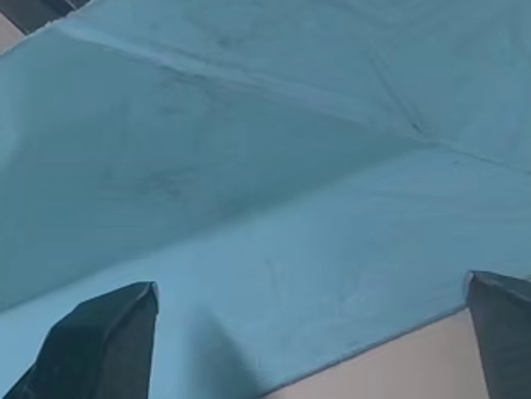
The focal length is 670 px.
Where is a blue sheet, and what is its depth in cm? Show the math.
Location: (332, 113)
Opposite edges: (85, 9), (242, 357)
Size in the image = sqrt((242 - 85)^2 + (357 - 9)^2) = 382 px
True size: about 6.3 cm
Distance from the camera = focal length * true size / size in the image = 670 * 6.3 / 382 = 11.0 cm
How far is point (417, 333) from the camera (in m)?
0.113
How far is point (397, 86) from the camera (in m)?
0.116
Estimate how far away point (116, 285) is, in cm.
11.5
